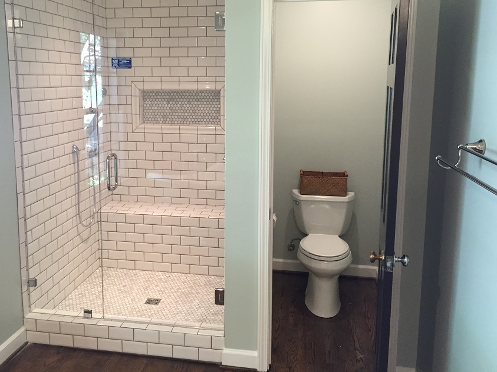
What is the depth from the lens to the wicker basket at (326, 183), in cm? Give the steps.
Edges: (299, 182), (347, 184)
True size across the line of sight ≈ 37.8 cm
Apparent size = √((347 − 299)² + (184 − 182)²) = 48 px
Focal length ≈ 480 px
Depth = focal length × true size / apparent size = 480 × 37.8 / 48 = 378.0 cm
